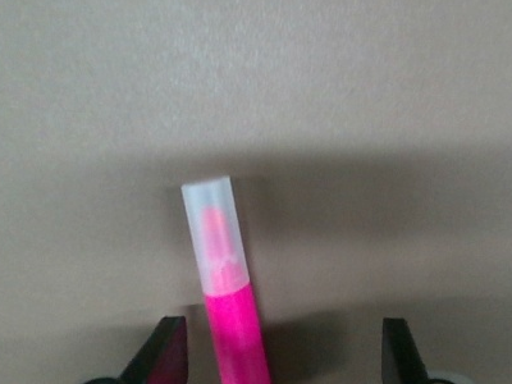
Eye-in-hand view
**Question:** In which direction and by how much should the end effector translate sideways to align with the pink marker?
**Answer:** 1.6 cm left

